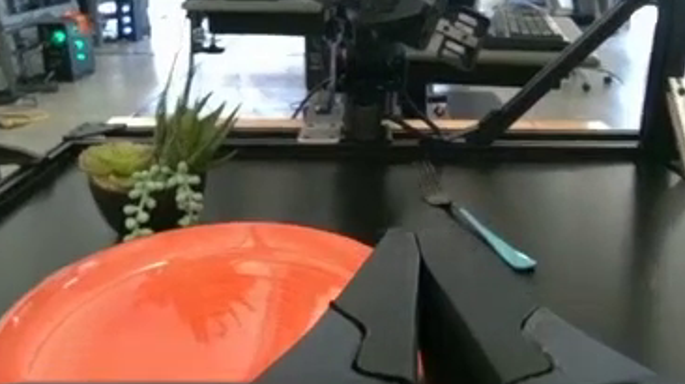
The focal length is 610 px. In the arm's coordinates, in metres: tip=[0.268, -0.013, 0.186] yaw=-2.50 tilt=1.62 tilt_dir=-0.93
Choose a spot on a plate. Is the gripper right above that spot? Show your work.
Plate: pixel (184, 308)
Where the gripper would land: below the image
Gap right in the image ~ -0.136 m
Gap up in the image ~ 0.271 m
Image right, in the arm's axes = (cos(yaw), sin(yaw)) = (cos(-2.50), sin(-2.50)) = (-0.801, -0.598)
Image up, in the arm's axes = (-sin(yaw), cos(yaw)) = (0.598, -0.801)
Move = gap right * image right + gap up * image up = -0.136 * (-0.801, -0.598) + 0.271 * (0.598, -0.801) = (0.271, -0.136) m
New position = tip + move = (0.268, -0.013) + (0.271, -0.136) = (0.539, -0.149) m
Length of the move = sqrt(0.271**2 + (-0.136)**2) = 0.303 m
Lined up (within 0.02 m)? 0.303 >= 0.02, so no
